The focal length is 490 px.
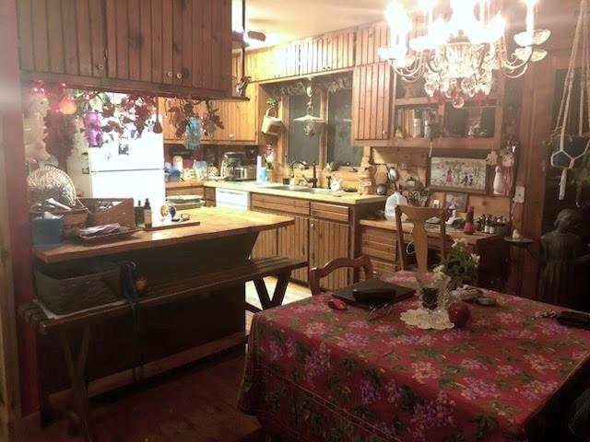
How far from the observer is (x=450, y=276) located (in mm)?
1971

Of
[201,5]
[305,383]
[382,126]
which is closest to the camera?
[305,383]

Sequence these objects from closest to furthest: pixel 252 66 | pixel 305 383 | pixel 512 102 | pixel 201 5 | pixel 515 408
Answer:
1. pixel 515 408
2. pixel 305 383
3. pixel 201 5
4. pixel 512 102
5. pixel 252 66

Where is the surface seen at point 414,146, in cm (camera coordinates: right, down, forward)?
(99, -61, 405)

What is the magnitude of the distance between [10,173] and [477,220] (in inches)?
127

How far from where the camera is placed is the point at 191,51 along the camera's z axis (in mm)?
2932

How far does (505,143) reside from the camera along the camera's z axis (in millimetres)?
3600

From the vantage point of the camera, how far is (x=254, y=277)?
3.01m

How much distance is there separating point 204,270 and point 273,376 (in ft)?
4.22

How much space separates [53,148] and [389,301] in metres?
2.86

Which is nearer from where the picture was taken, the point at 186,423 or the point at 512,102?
the point at 186,423

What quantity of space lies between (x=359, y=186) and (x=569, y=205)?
6.25ft

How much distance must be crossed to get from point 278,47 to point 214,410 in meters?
3.94

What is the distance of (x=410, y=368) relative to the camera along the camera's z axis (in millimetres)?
1502

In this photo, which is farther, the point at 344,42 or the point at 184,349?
the point at 344,42

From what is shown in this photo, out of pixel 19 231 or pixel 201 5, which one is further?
pixel 201 5

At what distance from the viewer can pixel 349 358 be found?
1607 millimetres

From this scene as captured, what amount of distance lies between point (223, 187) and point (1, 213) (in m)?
3.34

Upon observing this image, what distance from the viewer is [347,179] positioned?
5.14m

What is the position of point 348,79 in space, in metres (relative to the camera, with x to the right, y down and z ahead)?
(0.55, -1.44, 4.98)

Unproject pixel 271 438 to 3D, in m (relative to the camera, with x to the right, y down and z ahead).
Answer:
(-0.10, 0.90, 2.02)

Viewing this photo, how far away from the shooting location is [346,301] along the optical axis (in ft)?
6.89

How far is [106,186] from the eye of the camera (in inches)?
178
